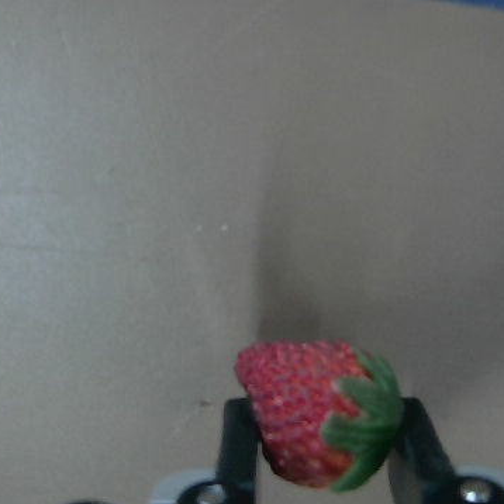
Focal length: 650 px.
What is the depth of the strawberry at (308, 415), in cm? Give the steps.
True size ≈ 3.0 cm
Edge pixels: (255, 417), (401, 414)
Size in pixels = √((401 - 255)² + (417 - 414)²) = 146 px
Distance = focal length · true size / size in pixels = 650 · 3.0 / 146 = 13.4 cm
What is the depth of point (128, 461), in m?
0.173
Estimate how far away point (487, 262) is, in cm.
16.0
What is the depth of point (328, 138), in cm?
15.1
